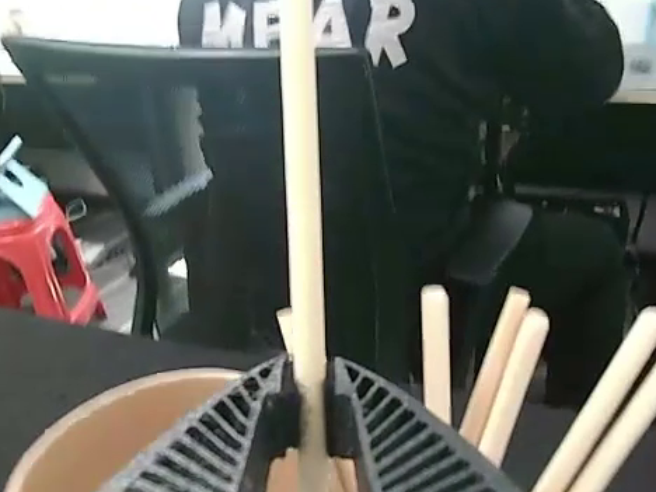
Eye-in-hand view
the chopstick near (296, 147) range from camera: 5.3 in
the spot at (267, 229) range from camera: 26.9 in
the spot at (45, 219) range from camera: 63.8 in
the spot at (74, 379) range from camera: 19.2 in
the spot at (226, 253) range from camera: 28.5 in
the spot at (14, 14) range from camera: 82.1 in
